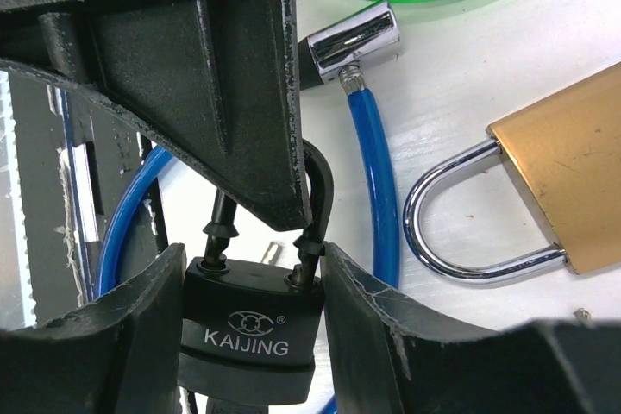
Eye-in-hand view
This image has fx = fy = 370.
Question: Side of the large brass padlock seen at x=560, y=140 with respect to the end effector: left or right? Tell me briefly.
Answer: Relative to my fingers, the large brass padlock seen at x=560, y=140 is on my right.

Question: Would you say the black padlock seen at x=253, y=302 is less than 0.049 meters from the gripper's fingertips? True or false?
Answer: true

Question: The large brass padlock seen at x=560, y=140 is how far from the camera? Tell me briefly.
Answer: Looking through the camera, the large brass padlock seen at x=560, y=140 is about 0.14 meters away.

